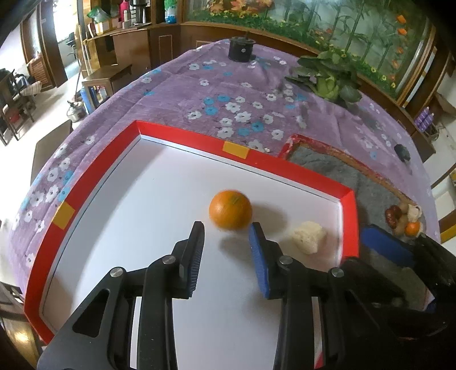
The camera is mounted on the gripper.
- the orange - width: 3 cm
- the small black pot near (242, 49) distance from the leafy green vegetable near (328, 82): 22 cm
- the leafy green vegetable/the orange closer to camera: the orange
